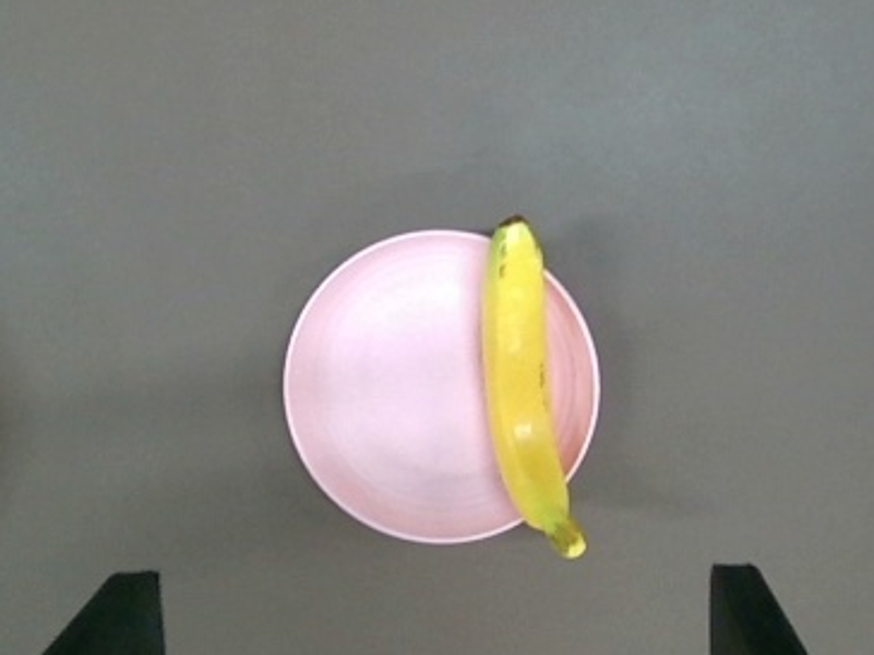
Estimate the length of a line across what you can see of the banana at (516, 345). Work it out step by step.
Real size ~ 18.1 cm
Edges: (499, 225), (545, 534)
Size in the image = sqrt((545 - 499)**2 + (534 - 225)**2) = 312 px
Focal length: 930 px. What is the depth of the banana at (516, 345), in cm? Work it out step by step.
Distance = focal length * real size / size in the image = 930 * 18.1 / 312 = 54.0 cm
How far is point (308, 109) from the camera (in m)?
0.599
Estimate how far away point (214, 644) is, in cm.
61.8
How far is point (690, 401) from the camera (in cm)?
60.1
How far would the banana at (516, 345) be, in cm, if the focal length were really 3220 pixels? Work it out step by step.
Distance = focal length * real size / size in the image = 3220 * 18.1 / 312 = 186.8 cm
